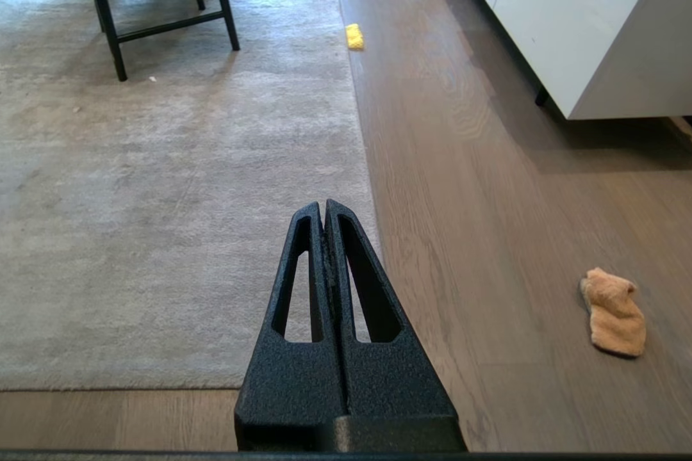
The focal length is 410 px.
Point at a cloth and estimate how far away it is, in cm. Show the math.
Position in the image: (614, 312)
Endpoints: (605, 271), (623, 355)
Size in pixels = √((623 - 605)² + (355 - 271)²) = 86 px
Actual size ≈ 15.5 cm
Distance from the camera = focal length · actual size / size in pixels = 410 · 15.5 / 86 = 73.9 cm
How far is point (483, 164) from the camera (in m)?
1.055
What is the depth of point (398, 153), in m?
1.091
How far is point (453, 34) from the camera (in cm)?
147.2
